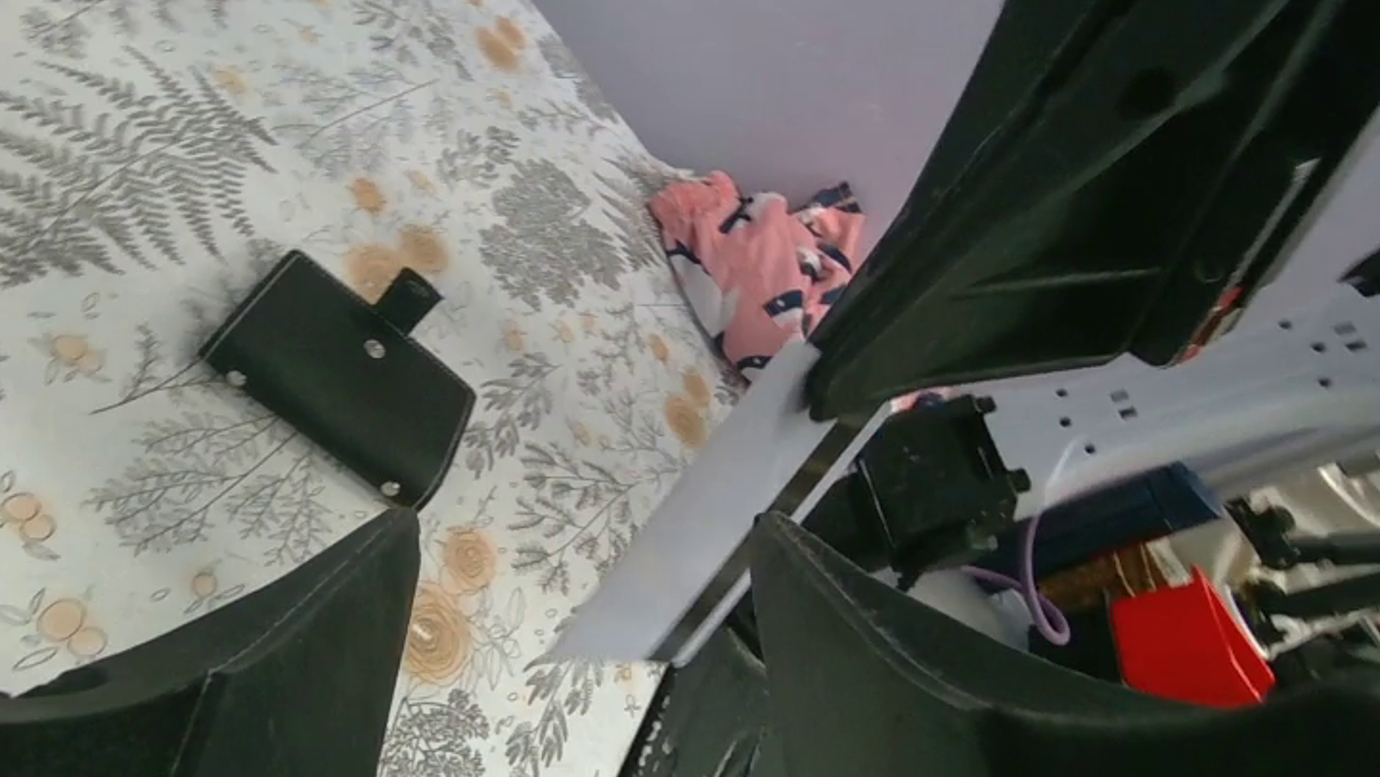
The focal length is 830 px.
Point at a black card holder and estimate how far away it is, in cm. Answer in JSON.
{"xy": [314, 351], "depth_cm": 33.1}
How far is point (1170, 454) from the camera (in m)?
0.424
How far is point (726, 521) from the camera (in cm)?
18.3
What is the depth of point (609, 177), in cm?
63.4
